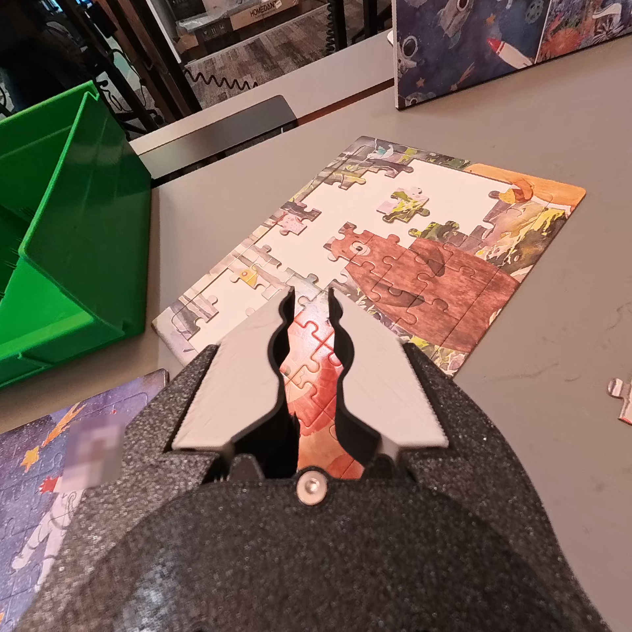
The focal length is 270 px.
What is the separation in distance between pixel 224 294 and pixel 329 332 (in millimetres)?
106

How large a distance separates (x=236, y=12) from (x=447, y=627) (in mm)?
4064

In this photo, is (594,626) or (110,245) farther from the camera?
(110,245)

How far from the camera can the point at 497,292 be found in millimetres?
180

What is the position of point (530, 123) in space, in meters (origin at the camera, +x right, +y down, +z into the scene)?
(0.204, -0.183, 0.252)

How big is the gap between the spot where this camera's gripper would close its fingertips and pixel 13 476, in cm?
25.6

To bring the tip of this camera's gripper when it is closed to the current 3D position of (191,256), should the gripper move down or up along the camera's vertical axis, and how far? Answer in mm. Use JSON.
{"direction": "up", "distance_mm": 46}

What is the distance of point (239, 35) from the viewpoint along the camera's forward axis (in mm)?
2740

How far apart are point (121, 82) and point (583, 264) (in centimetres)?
204.9

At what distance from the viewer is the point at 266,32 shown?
8.978ft

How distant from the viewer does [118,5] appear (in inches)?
46.54

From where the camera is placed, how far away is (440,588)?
0.040 meters

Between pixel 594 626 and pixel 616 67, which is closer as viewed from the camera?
pixel 594 626

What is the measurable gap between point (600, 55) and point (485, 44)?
0.121 meters

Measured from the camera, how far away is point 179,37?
2715 millimetres

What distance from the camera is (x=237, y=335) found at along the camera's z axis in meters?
0.098

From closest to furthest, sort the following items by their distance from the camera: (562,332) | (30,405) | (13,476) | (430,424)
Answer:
(430,424) → (562,332) → (13,476) → (30,405)

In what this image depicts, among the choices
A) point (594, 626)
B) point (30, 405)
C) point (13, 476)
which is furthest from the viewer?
point (30, 405)

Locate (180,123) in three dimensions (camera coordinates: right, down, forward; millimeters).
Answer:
(-225, -319, 440)

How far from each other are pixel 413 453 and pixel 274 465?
0.122 metres

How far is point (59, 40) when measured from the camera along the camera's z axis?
1.404 meters

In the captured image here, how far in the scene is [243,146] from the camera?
36.2 centimetres

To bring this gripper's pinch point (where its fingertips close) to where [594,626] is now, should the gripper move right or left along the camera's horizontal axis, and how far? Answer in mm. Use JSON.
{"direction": "right", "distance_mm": 42}

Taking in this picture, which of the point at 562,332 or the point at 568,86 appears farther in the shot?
the point at 568,86

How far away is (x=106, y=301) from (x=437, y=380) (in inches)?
8.99

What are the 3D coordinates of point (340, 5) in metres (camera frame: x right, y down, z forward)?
(0.127, -1.584, 1.351)

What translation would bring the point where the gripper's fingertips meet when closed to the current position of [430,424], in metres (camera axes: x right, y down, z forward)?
(0.029, 0.042, -0.085)
